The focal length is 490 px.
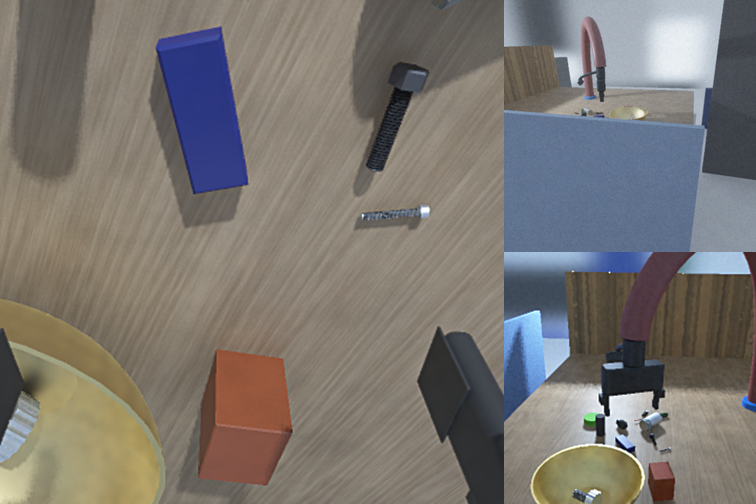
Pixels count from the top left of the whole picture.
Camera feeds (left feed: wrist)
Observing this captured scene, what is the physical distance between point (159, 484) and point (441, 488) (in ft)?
0.790

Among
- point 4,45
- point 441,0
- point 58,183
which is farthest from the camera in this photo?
point 58,183

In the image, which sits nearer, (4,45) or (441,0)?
(441,0)

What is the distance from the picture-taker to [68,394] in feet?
0.960

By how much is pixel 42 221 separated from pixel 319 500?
0.302 m

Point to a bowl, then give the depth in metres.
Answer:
(72, 417), 0.302 metres

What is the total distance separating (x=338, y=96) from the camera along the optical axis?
0.651 ft

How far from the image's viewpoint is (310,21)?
7.15 inches

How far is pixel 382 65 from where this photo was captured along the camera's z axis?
0.192 m

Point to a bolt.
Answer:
(395,109)

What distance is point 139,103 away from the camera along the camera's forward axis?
19.5 centimetres

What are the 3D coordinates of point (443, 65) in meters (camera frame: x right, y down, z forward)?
(0.074, -0.073, 0.193)

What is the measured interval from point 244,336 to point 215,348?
1.9 centimetres

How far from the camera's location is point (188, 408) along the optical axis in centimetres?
31.1

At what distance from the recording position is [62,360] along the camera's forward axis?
19.1 cm

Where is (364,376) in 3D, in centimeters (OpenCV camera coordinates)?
(6.8, 7.5, 29.9)

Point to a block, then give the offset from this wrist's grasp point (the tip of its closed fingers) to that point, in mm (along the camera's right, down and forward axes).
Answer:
[203, 109], offset (-10, -81, 56)

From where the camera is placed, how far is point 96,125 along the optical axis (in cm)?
20.0

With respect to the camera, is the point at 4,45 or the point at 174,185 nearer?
the point at 4,45

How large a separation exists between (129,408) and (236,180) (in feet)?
0.356
